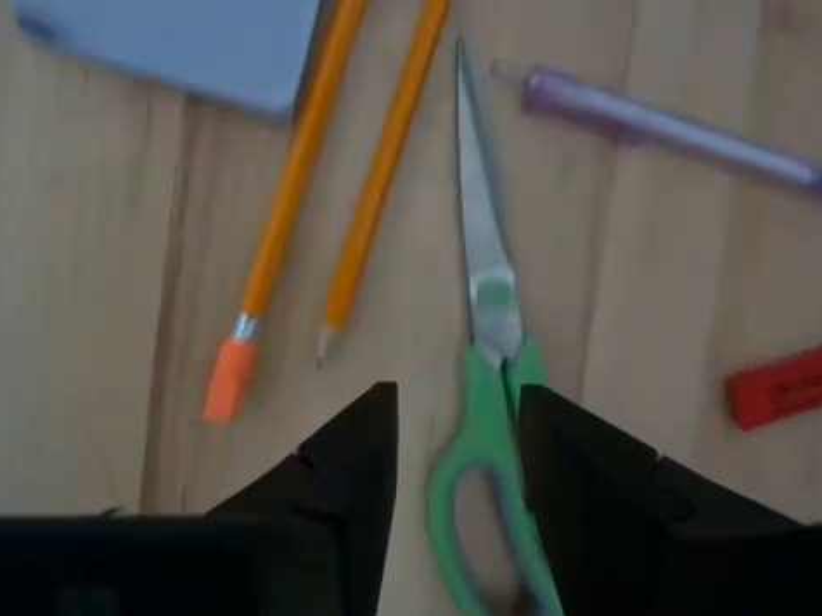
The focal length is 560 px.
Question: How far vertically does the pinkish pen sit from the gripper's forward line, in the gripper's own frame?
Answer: Up: 6.1 cm.

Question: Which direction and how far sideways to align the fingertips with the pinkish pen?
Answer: Right: 3.7 cm.

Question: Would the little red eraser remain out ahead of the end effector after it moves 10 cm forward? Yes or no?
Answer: No.

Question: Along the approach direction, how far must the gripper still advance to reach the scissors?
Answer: 7.3 cm.

